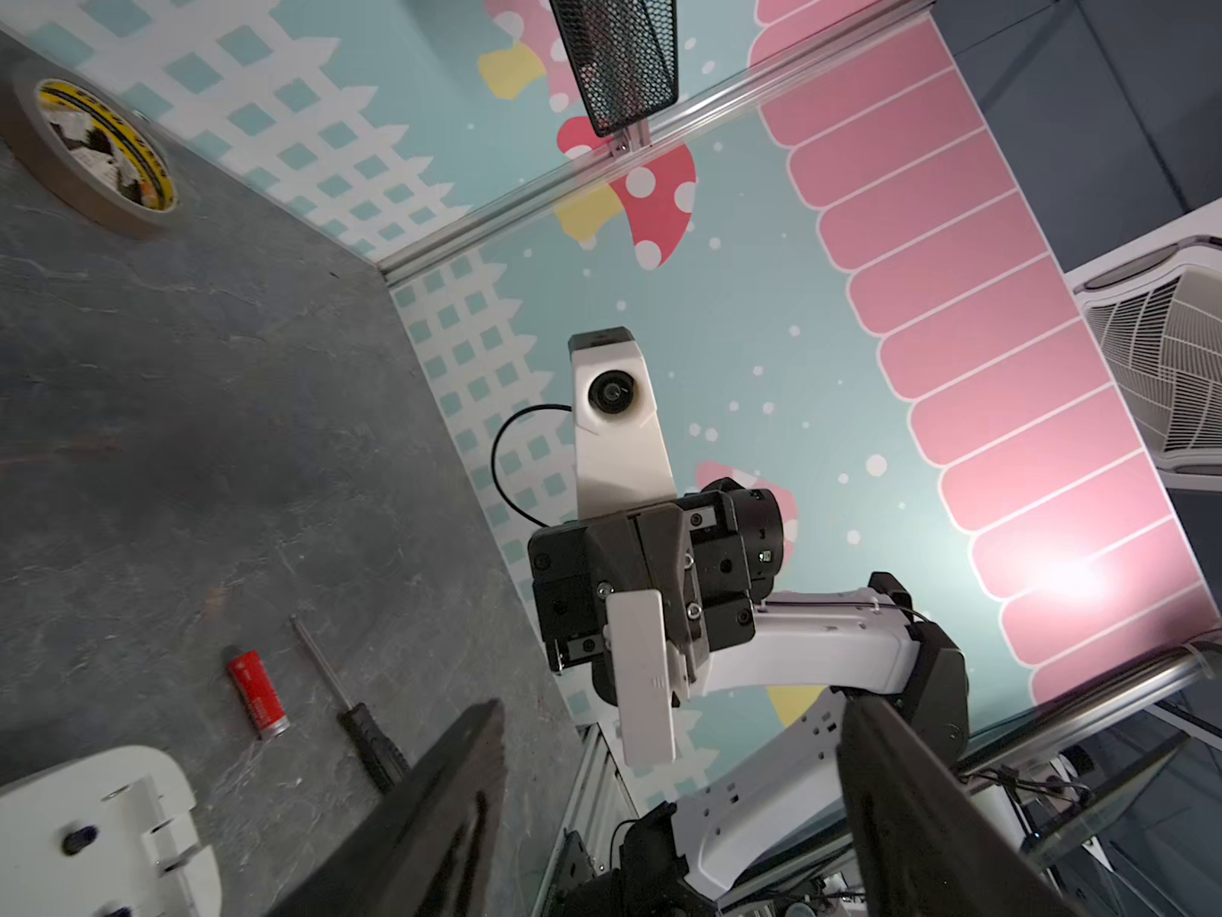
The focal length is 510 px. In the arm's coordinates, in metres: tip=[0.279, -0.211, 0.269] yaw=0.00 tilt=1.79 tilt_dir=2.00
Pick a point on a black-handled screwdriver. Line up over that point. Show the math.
Black-handled screwdriver: at (386, 766)
Spot straight below the gripper: below the picture
Gap right in the picture ≈ 0.044 m
Gap up in the picture ≈ 0.259 m
Picture right, in the arm's axes = (cos(yaw), sin(yaw)) = (cos(0.00), sin(0.00)) = (1.000, 0.000)
Picture up, in the arm's axes = (-sin(yaw), cos(yaw)) = (0.000, 1.000)
Move = gap right × picture right + gap up × picture up = 0.044 × (1.000, 0.000) + 0.259 × (0.000, 1.000) = (0.044, 0.259) m
New position = tip + move = (0.279, -0.211) + (0.044, 0.259) = (0.323, 0.048) m
Distance to move = √(0.044² + 0.259²) = 0.263 m
Already lined up (within 0.02 m)? 0.263 ≥ 0.02, so no
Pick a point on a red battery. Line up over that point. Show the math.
Red battery: at (249, 676)
Spot straight below the gripper: below the picture
Gap right in the picture ≈ -0.051 m
Gap up in the picture ≈ 0.197 m
Picture right, in the arm's axes = (cos(yaw), sin(yaw)) = (cos(0.00), sin(0.00)) = (1.000, 0.000)
Picture up, in the arm's axes = (-sin(yaw), cos(yaw)) = (0.000, 1.000)
Move = gap right × picture right + gap up × picture up = -0.051 × (1.000, 0.000) + 0.197 × (0.000, 1.000) = (-0.051, 0.197) m
New position = tip + move = (0.279, -0.211) + (-0.051, 0.197) = (0.228, -0.014) m
Distance to move = √((-0.051)² + 0.197²) = 0.203 m
Already lined up (within 0.02 m)? 0.203 ≥ 0.02, so no
